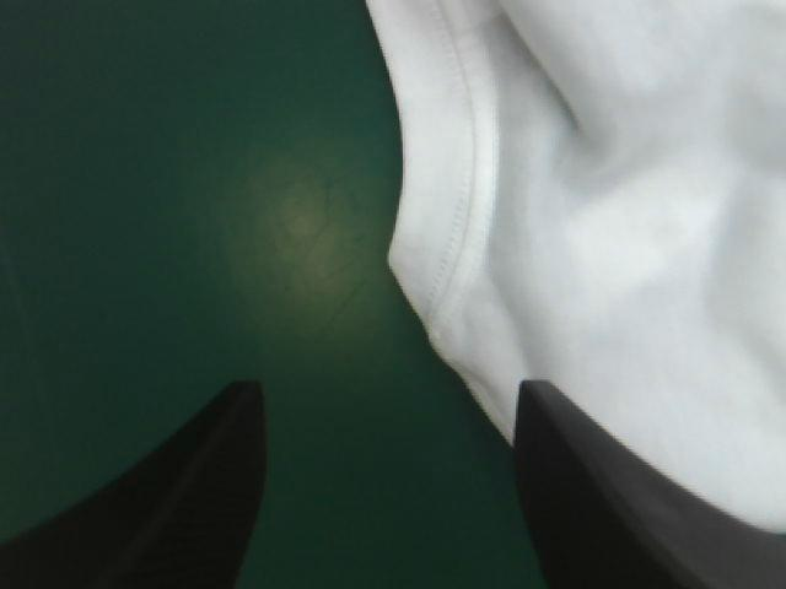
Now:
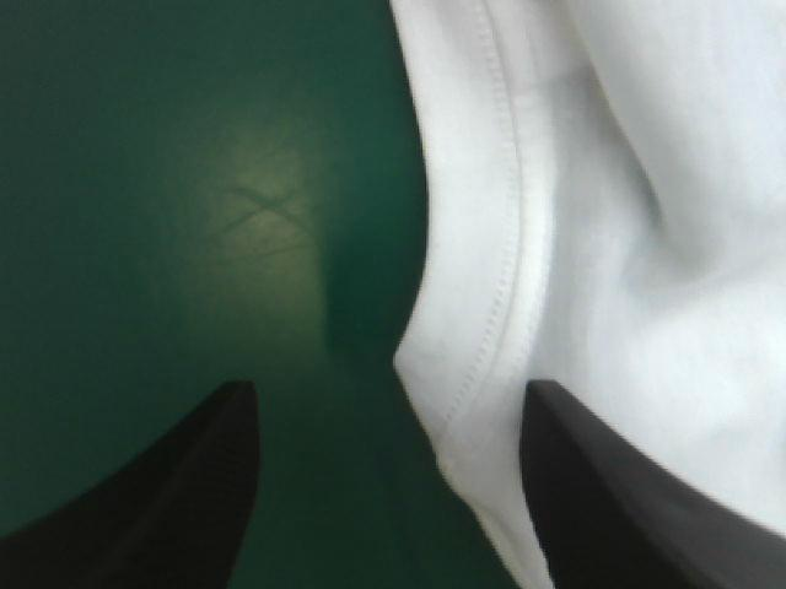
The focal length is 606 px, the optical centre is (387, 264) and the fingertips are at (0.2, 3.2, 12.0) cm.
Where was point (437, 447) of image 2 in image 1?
[426, 323]
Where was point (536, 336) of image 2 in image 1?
[491, 222]
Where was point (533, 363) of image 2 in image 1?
[491, 243]
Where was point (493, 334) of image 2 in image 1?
[459, 225]
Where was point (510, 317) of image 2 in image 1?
[471, 210]
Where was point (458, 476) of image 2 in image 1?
[444, 344]
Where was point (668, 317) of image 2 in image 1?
[596, 199]
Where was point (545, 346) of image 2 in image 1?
[499, 228]
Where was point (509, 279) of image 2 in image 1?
[467, 181]
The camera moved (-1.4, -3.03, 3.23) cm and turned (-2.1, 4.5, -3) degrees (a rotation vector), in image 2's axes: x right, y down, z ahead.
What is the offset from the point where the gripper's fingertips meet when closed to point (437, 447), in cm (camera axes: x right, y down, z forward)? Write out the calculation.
Same point in image 1: (426, 323)
Lens distortion: small
With the camera's turn undone = (426, 323) rotated by (2.1, -4.5, 3) degrees = (376, 301)
Parallax in y = 301 - 447 = -146 px
Pixels from centre = 301 - 264 = 37 px
Depth = (focal length * move down - pixels from centre * move ahead) / parallax = (606 * (-3.03) - 37 * 3.23) / (-146) = (-1836.18 - 119.51) / (-146) = -1955.69 / (-146) = 13.4 cm
Right of the camera = (x - centre x) * depth / focal length = (437 - 387) * 13.4 / 606 = 1.1 cm
Down from the camera = (y - centre y) * depth / focal length = (447 - 264) * 13.4 / 606 = 4.0 cm
From the fingertips = (right, down, depth) - fingertips = (1.1, 4.0, 13.4) - (0.2, 3.2, 12.0) = (0.9, 0.8, 1.4) cm
Would the fingertips close on that exact spot? maybe
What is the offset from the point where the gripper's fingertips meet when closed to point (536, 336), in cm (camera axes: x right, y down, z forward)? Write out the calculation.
Same point in image 1: (491, 222)
Lens distortion: small
With the camera's turn undone = (491, 222) rotated by (2.1, -4.5, 3) degrees = (445, 204)
Parallax in y = 204 - 336 = -132 px
Pixels from centre = 204 - 264 = -60 px
Depth = (focal length * move down - pixels from centre * move ahead) / parallax = (606 * (-3.03) - (-60) * 3.23) / (-132) = (-1836.18 - (-193.8)) / (-132) = -1642.38 / (-132) = 12.4 cm
Right of the camera = (x - centre x) * depth / focal length = (536 - 387) * 12.4 / 606 = 3.0 cm
Down from the camera = (y - centre y) * depth / focal length = (336 - 264) * 12.4 / 606 = 1.5 cm
From the fingertips = (right, down, depth) - fingertips = (3.0, 1.5, 12.4) - (0.2, 3.2, 12.0) = (2.8, -1.7, 0.4) cm
Would the fingertips close on that exact spot? maybe
